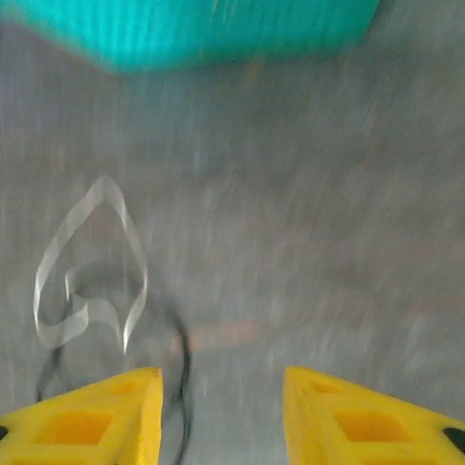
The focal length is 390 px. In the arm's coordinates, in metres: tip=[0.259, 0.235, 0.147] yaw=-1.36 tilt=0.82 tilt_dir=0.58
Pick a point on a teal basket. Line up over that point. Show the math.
Teal basket: at (128, 35)
Going straight down, the gripper lands at: (310, 370)
Error right in the picture ≈ -0.095 m
Error up in the picture ≈ 0.206 m
Picture right, in the arm's axes = (cos(yaw), sin(yaw)) = (cos(-1.36), sin(-1.36)) = (0.209, -0.978)
Picture up, in the arm's axes = (-sin(yaw), cos(yaw)) = (0.978, 0.209)
Move = error right · picture right + error up · picture up = -0.095 · (0.209, -0.978) + 0.206 · (0.978, 0.209) = (0.182, 0.136) m
New position = tip + move = (0.259, 0.235) + (0.182, 0.136) = (0.441, 0.371) m
Length of the move = √(0.182² + 0.136²) = 0.227 m
Lined up already (within 0.02 m)? 0.227 ≥ 0.02, so no
